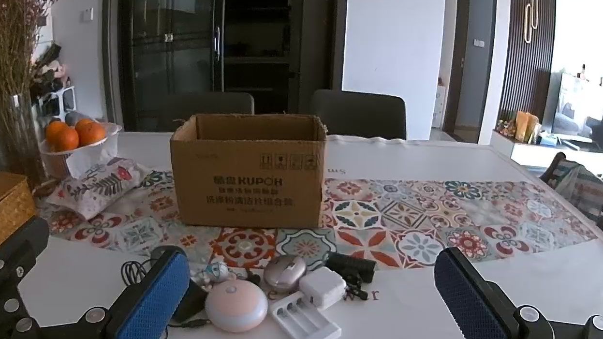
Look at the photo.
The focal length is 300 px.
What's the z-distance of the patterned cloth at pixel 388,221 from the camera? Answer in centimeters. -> around 50.5cm
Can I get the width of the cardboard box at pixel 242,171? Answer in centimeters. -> around 22.4cm
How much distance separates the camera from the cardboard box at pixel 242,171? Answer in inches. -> around 16.5in
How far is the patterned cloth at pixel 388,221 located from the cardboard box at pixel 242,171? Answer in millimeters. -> around 263mm
